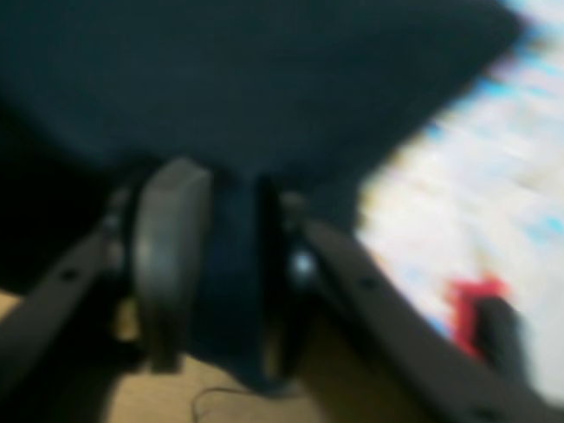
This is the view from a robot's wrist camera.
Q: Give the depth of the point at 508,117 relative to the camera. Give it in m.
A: Close to 0.254m.
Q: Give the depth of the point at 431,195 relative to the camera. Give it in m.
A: Close to 0.250m.
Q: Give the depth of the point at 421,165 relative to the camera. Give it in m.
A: Close to 0.246m.
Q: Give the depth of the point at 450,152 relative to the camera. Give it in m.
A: Close to 0.249m.
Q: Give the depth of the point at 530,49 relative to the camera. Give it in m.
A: Close to 0.251m.
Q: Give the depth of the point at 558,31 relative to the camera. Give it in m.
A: Close to 0.253m.
